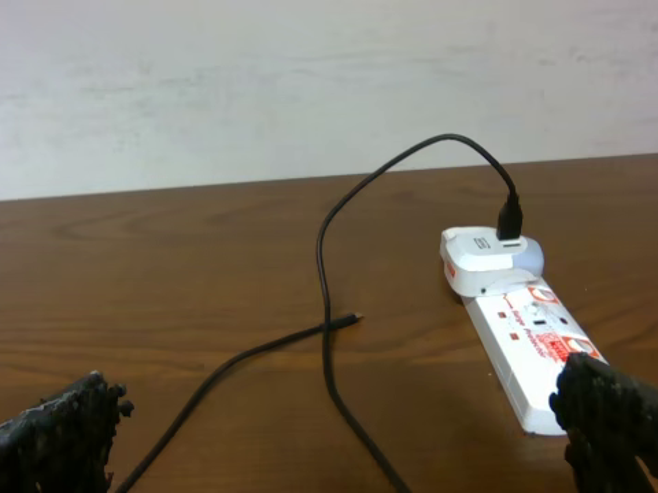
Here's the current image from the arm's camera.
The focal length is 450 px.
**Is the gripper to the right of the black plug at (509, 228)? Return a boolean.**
false

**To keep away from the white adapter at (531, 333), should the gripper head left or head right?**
left

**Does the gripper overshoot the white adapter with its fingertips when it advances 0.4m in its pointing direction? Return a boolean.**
true

